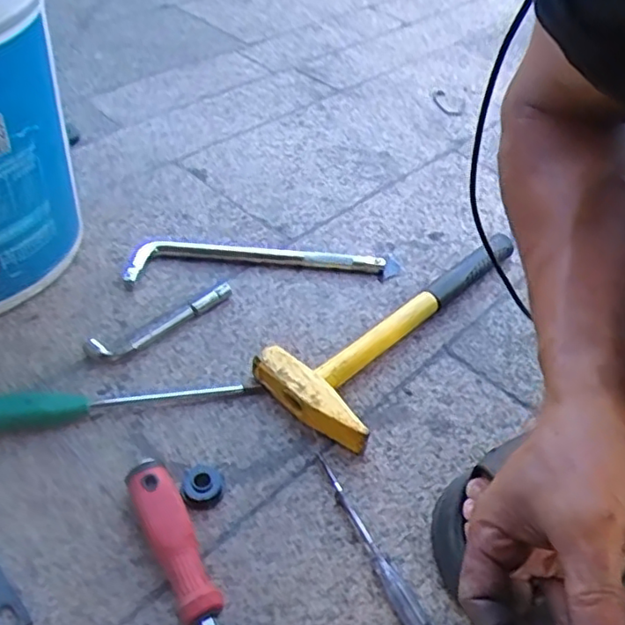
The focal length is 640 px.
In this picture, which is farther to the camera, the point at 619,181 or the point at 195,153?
the point at 195,153

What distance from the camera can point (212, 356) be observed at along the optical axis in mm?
555

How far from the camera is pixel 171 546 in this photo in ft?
1.331

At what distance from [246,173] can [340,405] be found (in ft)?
1.178

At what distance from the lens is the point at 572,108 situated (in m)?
0.367

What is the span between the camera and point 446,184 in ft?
2.479

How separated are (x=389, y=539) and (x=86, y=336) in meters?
0.308

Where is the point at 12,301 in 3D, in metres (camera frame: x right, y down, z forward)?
(-0.262, -0.010, 0.555)

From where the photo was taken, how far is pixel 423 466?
48.8 centimetres

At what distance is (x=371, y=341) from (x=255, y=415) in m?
0.118

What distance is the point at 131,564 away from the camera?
1.379 feet

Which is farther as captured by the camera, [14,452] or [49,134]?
[49,134]

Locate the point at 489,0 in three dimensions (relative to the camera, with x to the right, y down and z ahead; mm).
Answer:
(341, -600, 1223)

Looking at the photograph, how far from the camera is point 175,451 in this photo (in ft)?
1.590

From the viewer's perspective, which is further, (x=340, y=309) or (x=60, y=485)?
(x=340, y=309)

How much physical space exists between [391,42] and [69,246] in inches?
26.38

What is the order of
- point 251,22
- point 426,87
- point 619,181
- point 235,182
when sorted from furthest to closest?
point 251,22
point 426,87
point 235,182
point 619,181

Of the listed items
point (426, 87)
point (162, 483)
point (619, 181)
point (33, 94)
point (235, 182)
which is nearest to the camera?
point (619, 181)

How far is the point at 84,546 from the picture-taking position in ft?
1.399

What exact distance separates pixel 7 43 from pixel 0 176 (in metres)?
0.095

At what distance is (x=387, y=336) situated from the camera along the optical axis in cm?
56.4

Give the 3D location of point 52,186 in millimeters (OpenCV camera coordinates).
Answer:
(-233, -113, 571)

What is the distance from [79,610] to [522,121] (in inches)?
16.10
